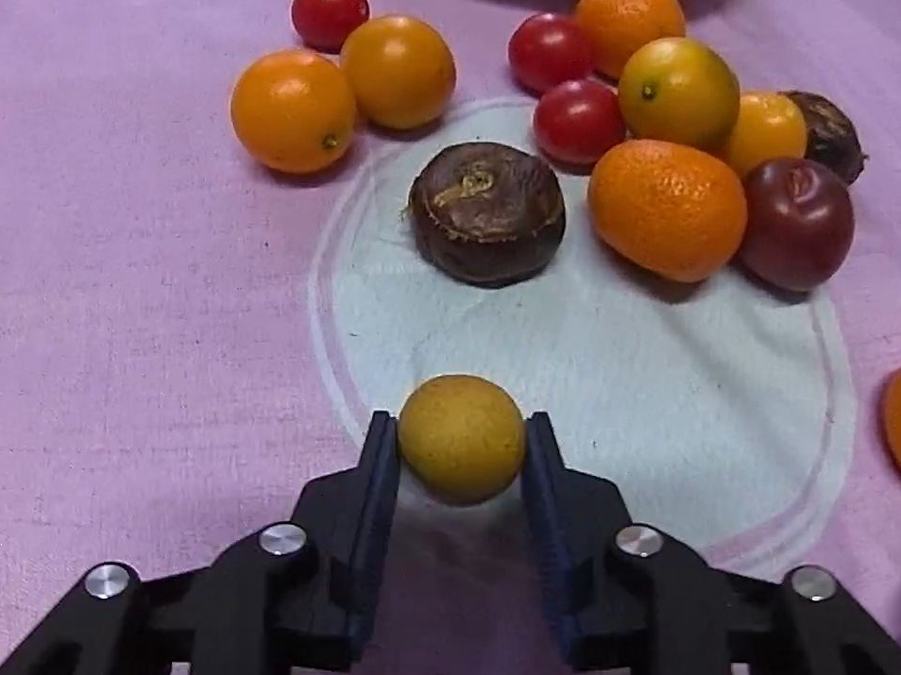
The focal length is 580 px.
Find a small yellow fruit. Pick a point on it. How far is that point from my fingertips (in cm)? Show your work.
Where the fingertips would meet: pixel (456, 441), depth ≈ 13.1 cm
Small yellow fruit: pixel (461, 437), depth ≈ 10.7 cm
Forward = object depth − fingertip depth = 10.7 − 13.1 = -2.4 cm
Right of the fingertips ≈ 0.1 cm
Down from the fingertips ≈ -0.7 cm
Total distance = √(forward² + right² + down²) = √((-2.4)² + 0.1² + (-0.7)²) = 2.5 cm
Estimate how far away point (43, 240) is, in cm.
15.3
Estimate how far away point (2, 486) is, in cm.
11.0
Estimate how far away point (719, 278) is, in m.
0.16
